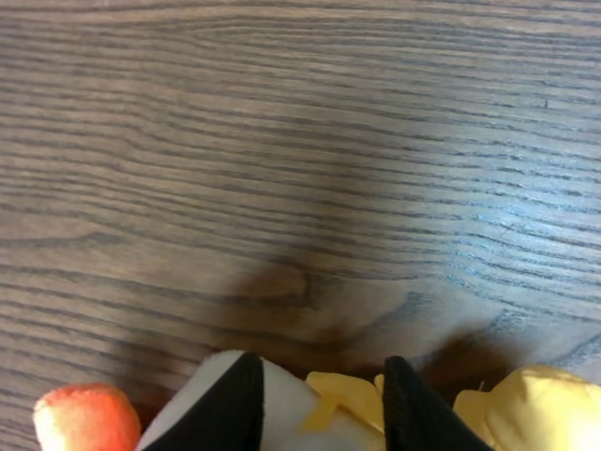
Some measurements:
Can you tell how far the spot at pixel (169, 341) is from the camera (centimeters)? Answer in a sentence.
Looking through the camera, the spot at pixel (169, 341) is about 16 centimeters away.
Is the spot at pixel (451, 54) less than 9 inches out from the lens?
yes
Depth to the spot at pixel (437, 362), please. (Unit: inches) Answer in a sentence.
The spot at pixel (437, 362) is at a depth of 5 inches.
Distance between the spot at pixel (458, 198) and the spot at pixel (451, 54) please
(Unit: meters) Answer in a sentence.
Between the spot at pixel (458, 198) and the spot at pixel (451, 54), the distance is 0.05 meters.
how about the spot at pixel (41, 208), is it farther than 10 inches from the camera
no
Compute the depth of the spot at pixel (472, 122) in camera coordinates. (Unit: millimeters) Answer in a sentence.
The spot at pixel (472, 122) is at a depth of 134 millimeters.
